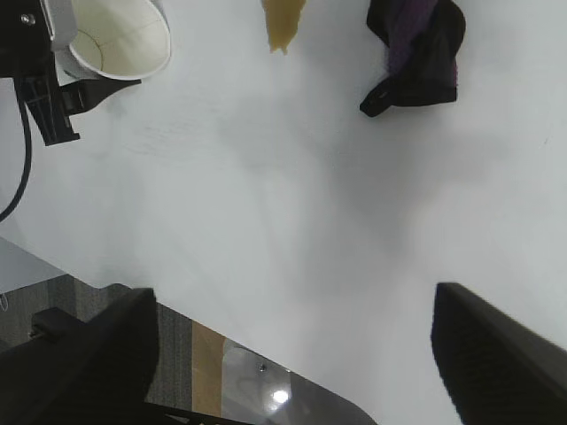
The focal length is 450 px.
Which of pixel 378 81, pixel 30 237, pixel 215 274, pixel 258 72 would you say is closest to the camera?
pixel 378 81

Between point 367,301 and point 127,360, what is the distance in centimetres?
25.8

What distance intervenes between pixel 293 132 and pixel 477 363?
0.270 m

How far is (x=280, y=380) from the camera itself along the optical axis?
404 millimetres

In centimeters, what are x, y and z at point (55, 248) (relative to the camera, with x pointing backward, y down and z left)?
(-56.0, 5.6, 28.2)

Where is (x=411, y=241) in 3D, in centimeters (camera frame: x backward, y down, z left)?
(-31.3, 2.7, -8.6)

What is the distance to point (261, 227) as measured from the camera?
0.381 m

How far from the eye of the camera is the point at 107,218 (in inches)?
19.47

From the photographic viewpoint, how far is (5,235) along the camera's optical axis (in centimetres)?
62.0

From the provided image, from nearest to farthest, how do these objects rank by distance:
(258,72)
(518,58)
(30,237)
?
(518,58) → (258,72) → (30,237)

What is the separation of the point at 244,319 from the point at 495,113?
10.33 inches

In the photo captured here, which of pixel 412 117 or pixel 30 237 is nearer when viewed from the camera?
pixel 412 117

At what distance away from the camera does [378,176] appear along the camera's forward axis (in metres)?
0.318

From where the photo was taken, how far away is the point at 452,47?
0.266 meters

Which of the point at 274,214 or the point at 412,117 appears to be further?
the point at 274,214

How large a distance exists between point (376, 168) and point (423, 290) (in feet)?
0.296

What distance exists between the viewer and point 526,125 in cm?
26.5

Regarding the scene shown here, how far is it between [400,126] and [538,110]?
0.262 ft

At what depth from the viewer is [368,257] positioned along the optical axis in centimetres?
33.2

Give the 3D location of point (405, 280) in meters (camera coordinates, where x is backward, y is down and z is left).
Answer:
(-0.319, 0.054, -0.083)

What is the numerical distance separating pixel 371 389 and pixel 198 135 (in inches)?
9.96

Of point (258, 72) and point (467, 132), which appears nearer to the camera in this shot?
point (467, 132)

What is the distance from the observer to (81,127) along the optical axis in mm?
496
